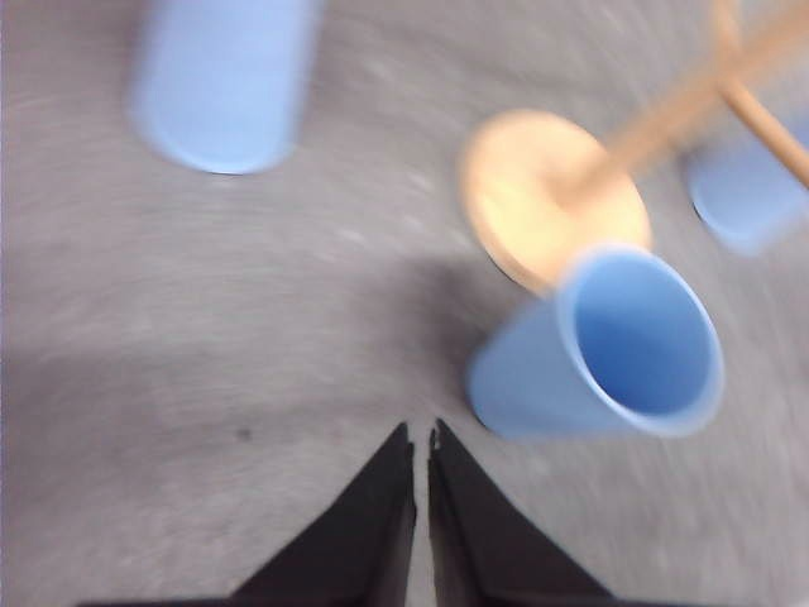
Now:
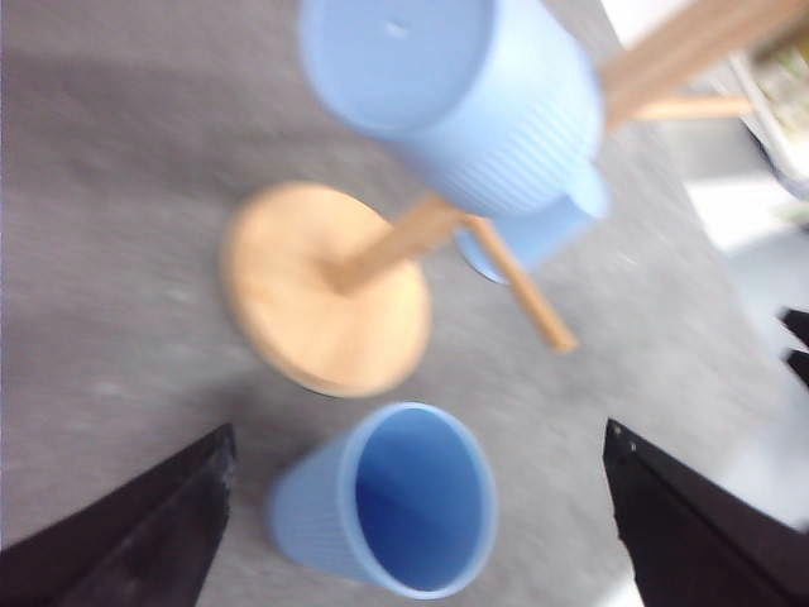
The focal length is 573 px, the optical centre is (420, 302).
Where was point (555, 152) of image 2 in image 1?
out of view
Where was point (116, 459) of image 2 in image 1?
[351, 289]
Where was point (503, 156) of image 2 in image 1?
out of view
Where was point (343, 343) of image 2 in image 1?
[559, 252]
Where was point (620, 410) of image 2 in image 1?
out of view
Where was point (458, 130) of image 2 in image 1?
out of view
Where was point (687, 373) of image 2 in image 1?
out of view
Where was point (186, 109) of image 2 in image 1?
[448, 43]
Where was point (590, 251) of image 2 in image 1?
out of view
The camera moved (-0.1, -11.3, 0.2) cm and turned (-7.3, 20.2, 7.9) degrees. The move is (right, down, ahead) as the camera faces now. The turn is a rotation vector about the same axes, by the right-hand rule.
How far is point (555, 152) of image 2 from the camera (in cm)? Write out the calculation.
Same point in image 1: out of view, so can't triangulate
Depth by eye: about 20.9 cm
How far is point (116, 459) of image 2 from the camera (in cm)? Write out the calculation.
Same point in image 1: (351, 289)
Lens distortion: small
With the camera's turn undone = (351, 289) rotated by (7.3, -20.2, -7.9) degrees = (119, 235)
Disparity in y = 235 - 459 = -224 px
Pixels from centre = 235 - 302 = -67 px
Depth = (focal length * move down - pixels from centre * move ahead) / disparity = (573 * (-11.3) - (-67) * 0.2) / (-224) = (-6474.9 - (-13.4)) / (-224) = -6461.5 / (-224) = 28.8 cm
